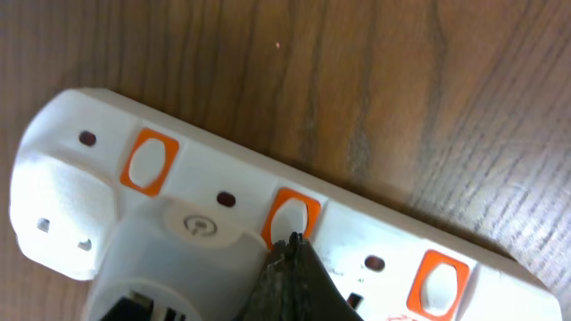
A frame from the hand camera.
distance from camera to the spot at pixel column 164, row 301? around 7.2 cm
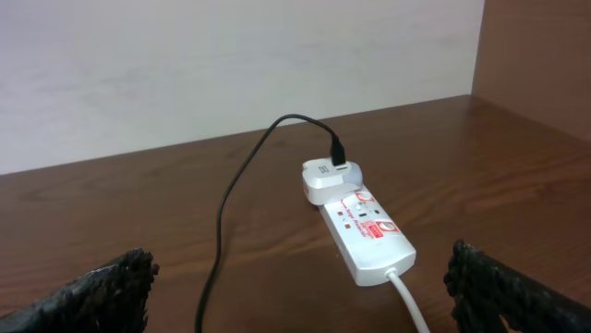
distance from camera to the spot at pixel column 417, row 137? around 52.4 cm
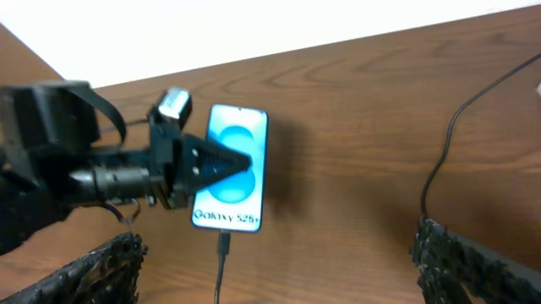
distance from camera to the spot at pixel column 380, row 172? around 40.3 cm
